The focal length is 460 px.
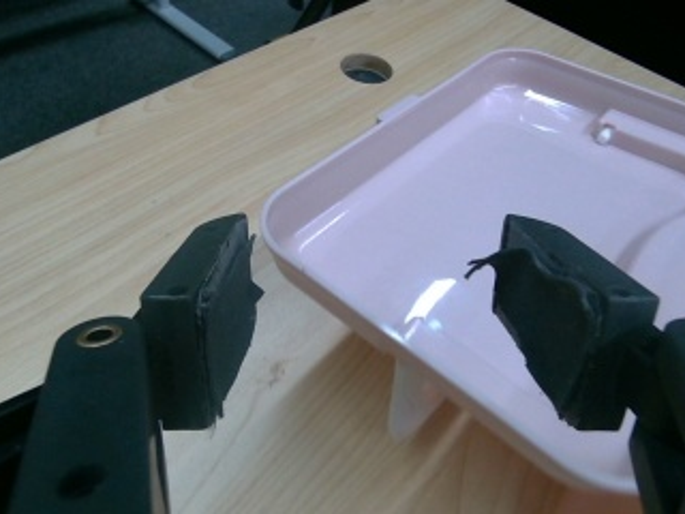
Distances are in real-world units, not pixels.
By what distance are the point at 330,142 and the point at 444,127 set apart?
0.125m

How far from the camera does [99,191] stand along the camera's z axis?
1.002 feet

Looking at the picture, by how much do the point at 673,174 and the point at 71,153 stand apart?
0.372 meters

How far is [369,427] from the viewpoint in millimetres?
239

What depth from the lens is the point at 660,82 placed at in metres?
0.490

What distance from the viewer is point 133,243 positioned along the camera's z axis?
0.285 meters

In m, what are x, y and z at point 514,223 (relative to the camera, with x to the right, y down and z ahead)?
(0.038, -0.007, 0.101)

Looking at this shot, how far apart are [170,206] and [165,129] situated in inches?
3.08

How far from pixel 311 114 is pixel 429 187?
182 mm

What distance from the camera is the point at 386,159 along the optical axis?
0.768ft

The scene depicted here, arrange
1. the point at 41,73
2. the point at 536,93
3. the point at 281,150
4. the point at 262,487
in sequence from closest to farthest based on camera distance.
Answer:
the point at 262,487 → the point at 536,93 → the point at 281,150 → the point at 41,73

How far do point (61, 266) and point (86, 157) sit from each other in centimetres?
9.3

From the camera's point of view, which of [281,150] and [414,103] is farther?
[281,150]

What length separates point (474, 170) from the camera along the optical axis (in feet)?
0.797

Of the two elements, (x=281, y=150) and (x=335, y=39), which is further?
(x=335, y=39)

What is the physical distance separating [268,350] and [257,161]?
150 mm

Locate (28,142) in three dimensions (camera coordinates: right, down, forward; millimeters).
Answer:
(-808, -295, 1177)

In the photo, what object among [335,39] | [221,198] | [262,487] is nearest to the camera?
[262,487]

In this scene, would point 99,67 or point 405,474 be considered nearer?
point 405,474

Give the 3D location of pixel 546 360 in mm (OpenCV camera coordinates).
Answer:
(38, 20, 87)

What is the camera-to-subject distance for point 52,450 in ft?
0.167

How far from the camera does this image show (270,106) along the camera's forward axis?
380mm

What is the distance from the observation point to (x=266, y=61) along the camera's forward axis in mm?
417
